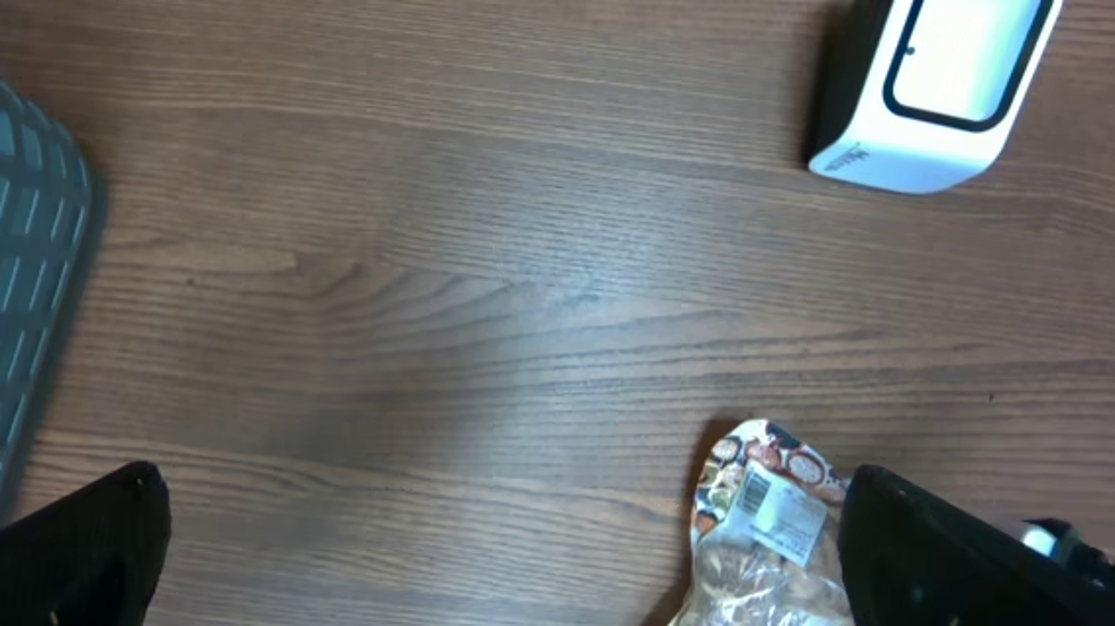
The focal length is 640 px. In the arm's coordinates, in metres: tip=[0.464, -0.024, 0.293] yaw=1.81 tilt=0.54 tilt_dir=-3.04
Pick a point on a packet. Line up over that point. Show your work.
Packet: at (764, 515)
Spot straight below the gripper: (454, 368)
Error right in the image: about 0.183 m
Error up in the image: about -0.084 m
Image right, in the arm's axes = (cos(yaw), sin(yaw)) = (cos(1.81), sin(1.81)) = (-0.237, 0.972)
Image up, in the arm's axes = (-sin(yaw), cos(yaw)) = (-0.972, -0.237)
Move = error right * image right + error up * image up = 0.183 * (-0.237, 0.972) + (-0.084) * (-0.972, -0.237) = (0.038, 0.198) m
Target = tip + move = (0.464, -0.024) + (0.038, 0.198) = (0.502, 0.174) m
Distance to move = sqrt(0.038^2 + 0.198^2) = 0.202 m
Lined up before moving (within 0.02 m)? 0.202 >= 0.02, so no
